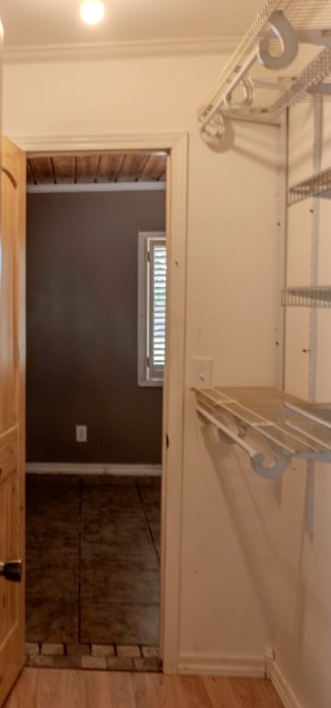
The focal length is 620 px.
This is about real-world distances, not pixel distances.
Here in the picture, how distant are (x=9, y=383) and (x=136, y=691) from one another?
4.31ft

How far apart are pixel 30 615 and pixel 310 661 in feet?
4.87

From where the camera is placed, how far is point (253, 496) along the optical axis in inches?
99.9

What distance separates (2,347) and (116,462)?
330 cm

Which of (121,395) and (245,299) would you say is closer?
(245,299)

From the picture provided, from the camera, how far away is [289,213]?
7.88 ft

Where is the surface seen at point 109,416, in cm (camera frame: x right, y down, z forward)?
(-49, 55, 540)

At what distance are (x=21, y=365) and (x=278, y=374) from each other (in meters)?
1.05

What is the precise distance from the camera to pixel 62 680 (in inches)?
96.9

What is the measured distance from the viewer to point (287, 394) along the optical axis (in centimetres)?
239

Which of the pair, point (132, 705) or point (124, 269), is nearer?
point (132, 705)

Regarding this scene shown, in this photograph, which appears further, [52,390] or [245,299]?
[52,390]

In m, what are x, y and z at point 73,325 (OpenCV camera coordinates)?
(-0.80, -0.25, 5.33)

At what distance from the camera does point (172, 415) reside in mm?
2526

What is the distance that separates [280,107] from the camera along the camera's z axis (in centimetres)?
185

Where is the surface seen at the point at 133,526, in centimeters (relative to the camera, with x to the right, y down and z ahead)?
(-23, 122, 437)

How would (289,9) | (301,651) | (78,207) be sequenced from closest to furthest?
(289,9) < (301,651) < (78,207)

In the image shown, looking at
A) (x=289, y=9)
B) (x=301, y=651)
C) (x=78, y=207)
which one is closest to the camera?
(x=289, y=9)

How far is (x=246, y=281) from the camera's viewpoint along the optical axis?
98.9 inches

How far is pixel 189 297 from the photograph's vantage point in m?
2.51

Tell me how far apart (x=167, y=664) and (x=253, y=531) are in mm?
659

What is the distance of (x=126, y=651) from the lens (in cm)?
271

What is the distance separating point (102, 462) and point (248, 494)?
3.05 meters
